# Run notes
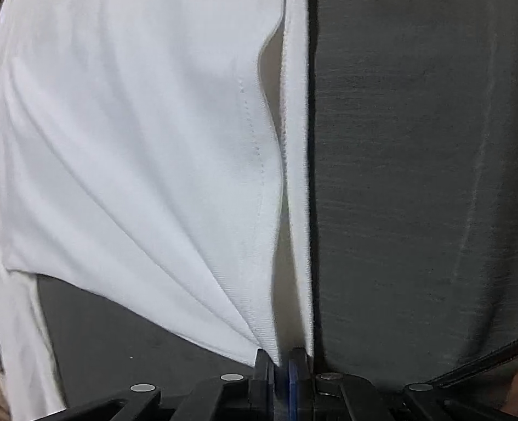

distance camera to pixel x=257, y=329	13.4 centimeters
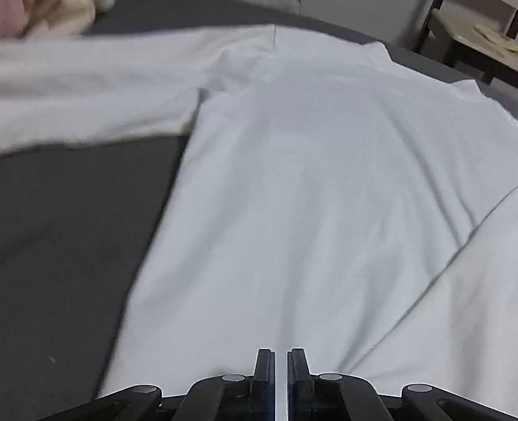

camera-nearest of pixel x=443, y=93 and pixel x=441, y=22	pixel x=443, y=93
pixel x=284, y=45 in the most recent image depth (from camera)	38.0 centimeters
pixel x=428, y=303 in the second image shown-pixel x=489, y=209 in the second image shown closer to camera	pixel x=428, y=303 in the second image shown
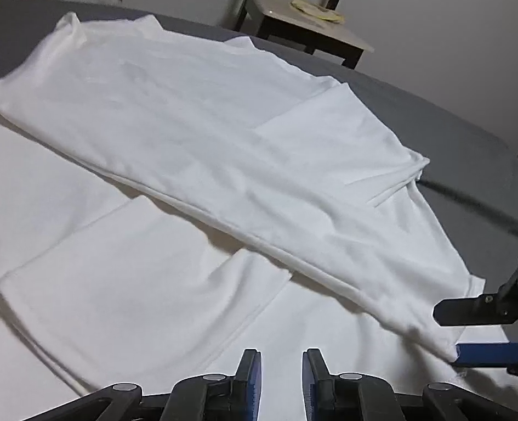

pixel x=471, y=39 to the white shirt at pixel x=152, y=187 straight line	218.8 centimeters
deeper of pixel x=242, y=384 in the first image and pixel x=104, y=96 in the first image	pixel x=104, y=96 in the first image
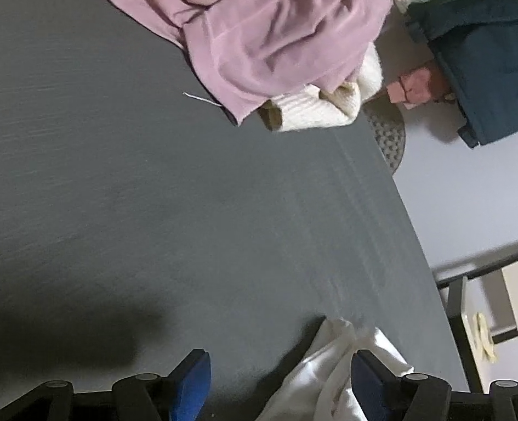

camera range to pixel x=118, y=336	14.9 centimeters
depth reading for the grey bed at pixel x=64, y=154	15.8 centimeters
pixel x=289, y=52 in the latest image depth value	30.0 centimeters
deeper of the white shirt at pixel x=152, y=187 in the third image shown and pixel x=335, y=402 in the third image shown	the white shirt at pixel x=152, y=187 in the third image shown
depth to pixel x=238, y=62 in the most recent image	29.5 centimeters
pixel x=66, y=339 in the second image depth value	14.9 centimeters
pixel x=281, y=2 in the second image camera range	129.9 centimeters
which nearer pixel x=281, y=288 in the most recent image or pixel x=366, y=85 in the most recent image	pixel x=281, y=288 in the most recent image
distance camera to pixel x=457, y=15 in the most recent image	108.9 centimeters
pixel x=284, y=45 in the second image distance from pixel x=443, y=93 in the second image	18.7 centimeters
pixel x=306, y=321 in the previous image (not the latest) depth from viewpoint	21.7 centimeters
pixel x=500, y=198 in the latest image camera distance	151.7 centimeters
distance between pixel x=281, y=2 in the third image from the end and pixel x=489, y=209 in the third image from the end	125.7 centimeters
